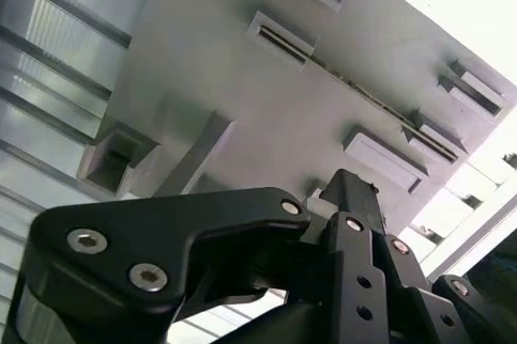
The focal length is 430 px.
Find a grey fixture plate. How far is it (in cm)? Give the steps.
Position in the image: (192, 65)
Opposite edges: (125, 62), (504, 116)
Size in pixels = sqrt((504 - 125)^2 + (116 - 62)^2) = 383 px
True size: about 22.9 cm
Depth = focal length * true size / size in pixels = 430 * 22.9 / 383 = 25.7 cm
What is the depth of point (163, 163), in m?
0.294
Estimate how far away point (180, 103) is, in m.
0.271
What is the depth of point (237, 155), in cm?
28.7
